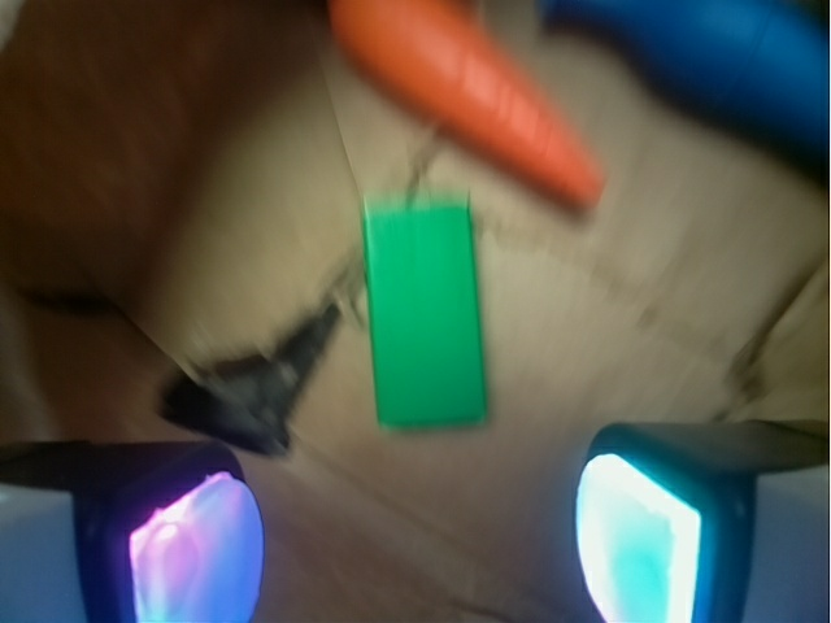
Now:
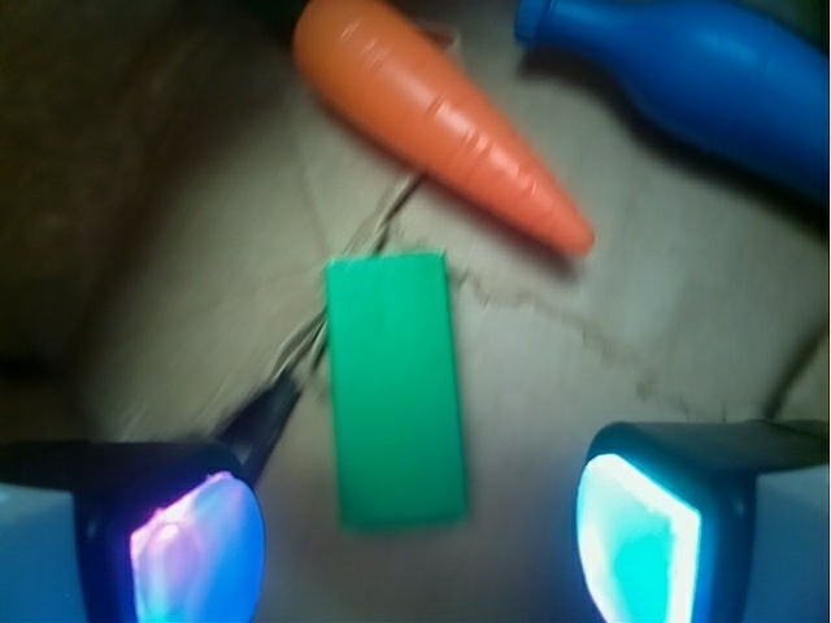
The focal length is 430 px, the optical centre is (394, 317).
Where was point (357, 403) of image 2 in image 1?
[394, 330]
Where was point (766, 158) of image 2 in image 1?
[762, 115]
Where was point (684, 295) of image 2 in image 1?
[685, 239]
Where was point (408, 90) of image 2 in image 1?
[437, 54]
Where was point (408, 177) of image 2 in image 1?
[437, 133]
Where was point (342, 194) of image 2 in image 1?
[377, 149]
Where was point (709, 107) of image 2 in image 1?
[710, 68]
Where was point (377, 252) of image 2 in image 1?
[408, 205]
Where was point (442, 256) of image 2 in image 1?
[466, 208]
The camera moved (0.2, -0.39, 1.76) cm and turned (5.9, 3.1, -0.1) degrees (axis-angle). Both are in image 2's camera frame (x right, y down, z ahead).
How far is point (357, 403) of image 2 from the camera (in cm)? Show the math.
Same point in image 1: (394, 330)
Lens distortion: small
Without the rotation = (394, 330) rotated by (-5.9, -3.1, 0.1) degrees = (371, 375)
Shift in y = 375 - 403 = -28 px
Pixels from centre = 375 - 317 = 58 px
Depth = (focal length * move down - pixels from centre * move ahead) / shift = (430 * (-0.39) - 58 * 1.76) / (-28) = (-167.7 - 102.08) / (-28) = -269.78 / (-28) = 9.6 cm
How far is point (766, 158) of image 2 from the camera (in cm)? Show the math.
Same point in image 1: (762, 115)
Lens distortion: too large to triangulate
Depth by eye: about 8.9 cm
